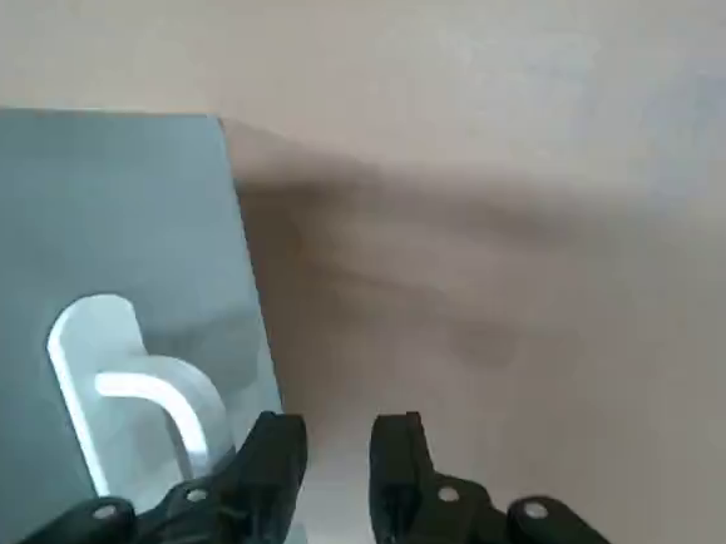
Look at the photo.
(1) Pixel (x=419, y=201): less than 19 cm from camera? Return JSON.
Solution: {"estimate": false}
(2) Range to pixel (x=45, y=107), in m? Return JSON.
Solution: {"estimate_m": 0.426}
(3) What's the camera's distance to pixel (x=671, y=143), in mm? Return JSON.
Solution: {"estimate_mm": 299}
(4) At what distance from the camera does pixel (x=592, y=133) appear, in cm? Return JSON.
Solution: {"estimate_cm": 31.0}
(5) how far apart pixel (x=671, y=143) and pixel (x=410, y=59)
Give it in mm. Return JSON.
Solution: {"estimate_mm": 175}
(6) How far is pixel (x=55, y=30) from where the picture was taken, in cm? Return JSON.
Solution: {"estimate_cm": 40.2}
